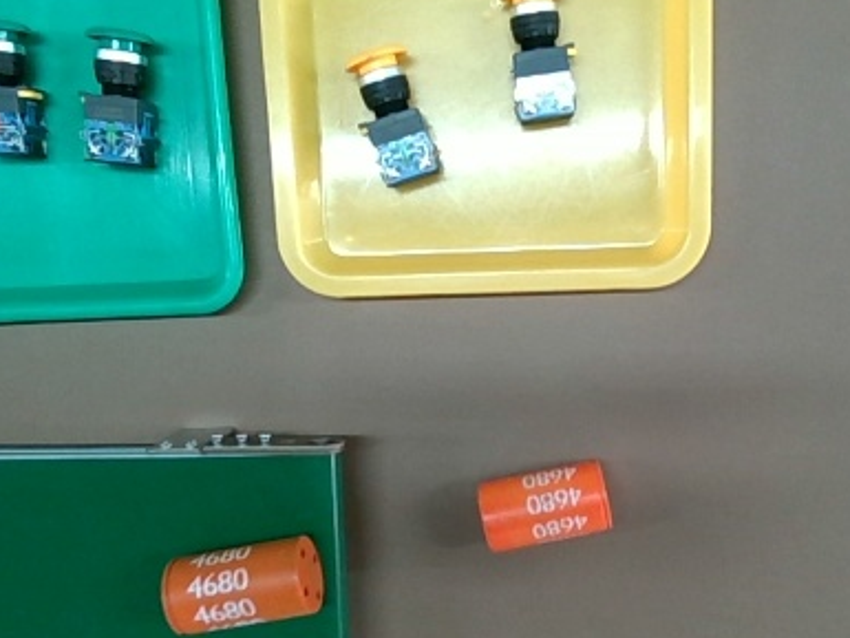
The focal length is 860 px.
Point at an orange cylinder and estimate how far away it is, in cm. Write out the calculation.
Location: (246, 586)
Endpoints: (162, 600), (320, 572)
Span in pixels = √((320 - 162)² + (600 - 572)²) = 160 px
Actual span ≈ 9.3 cm
Distance = focal length · actual span / span in pixels = 860 · 9.3 / 160 = 50.0 cm
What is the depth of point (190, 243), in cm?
54.8
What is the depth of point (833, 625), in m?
0.592
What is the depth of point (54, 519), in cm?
50.9
